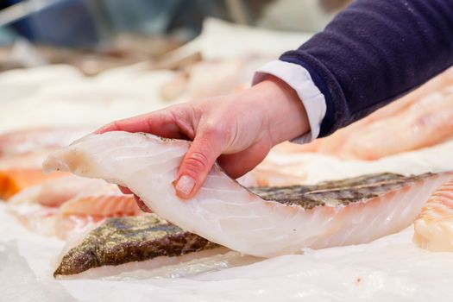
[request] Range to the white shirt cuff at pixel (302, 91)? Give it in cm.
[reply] 85.7
